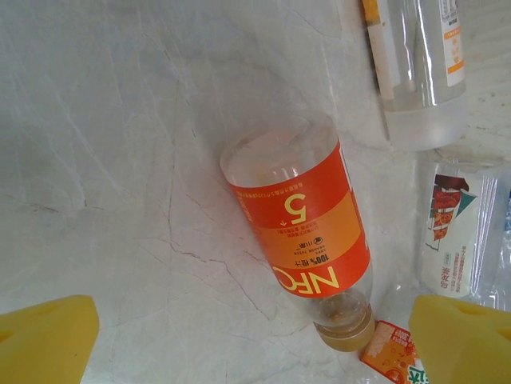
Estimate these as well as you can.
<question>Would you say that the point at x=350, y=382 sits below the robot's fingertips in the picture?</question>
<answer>Yes.</answer>
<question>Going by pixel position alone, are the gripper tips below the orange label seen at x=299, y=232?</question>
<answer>Yes.</answer>
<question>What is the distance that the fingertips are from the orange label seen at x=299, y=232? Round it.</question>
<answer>6 cm.</answer>
